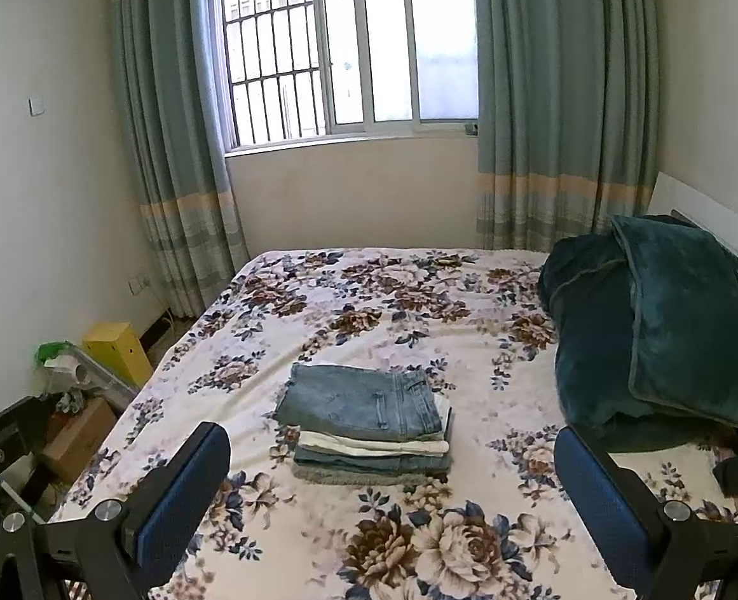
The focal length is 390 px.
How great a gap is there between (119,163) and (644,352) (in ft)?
8.54

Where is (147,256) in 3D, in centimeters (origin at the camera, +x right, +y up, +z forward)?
(-144.6, 29.5, 226.0)

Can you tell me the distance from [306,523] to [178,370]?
765 mm

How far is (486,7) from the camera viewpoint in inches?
51.31

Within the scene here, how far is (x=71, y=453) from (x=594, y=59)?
2911mm

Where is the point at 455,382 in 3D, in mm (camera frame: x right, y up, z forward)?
(244, -232, 1074)

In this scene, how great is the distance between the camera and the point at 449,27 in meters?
1.59

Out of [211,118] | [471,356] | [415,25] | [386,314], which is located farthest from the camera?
[211,118]

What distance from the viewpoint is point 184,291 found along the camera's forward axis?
2351mm

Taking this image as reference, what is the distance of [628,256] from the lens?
92.9 centimetres

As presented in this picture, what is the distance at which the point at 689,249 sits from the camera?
2.677ft

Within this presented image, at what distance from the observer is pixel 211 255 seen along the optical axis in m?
2.17

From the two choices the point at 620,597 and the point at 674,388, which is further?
the point at 674,388

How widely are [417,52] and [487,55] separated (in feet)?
1.36

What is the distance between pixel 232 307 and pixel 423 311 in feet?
2.55

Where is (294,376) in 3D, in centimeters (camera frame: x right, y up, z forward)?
(-16.8, -17.0, 86.1)

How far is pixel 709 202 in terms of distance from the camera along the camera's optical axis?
1.05m

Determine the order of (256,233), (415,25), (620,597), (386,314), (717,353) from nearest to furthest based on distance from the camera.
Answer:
(620,597), (717,353), (386,314), (415,25), (256,233)

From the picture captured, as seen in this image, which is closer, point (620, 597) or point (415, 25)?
point (620, 597)

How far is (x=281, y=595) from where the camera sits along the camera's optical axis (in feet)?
1.91

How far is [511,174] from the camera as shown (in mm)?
1680

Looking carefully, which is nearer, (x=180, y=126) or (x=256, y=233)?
(x=180, y=126)

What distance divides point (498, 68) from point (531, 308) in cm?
105.6
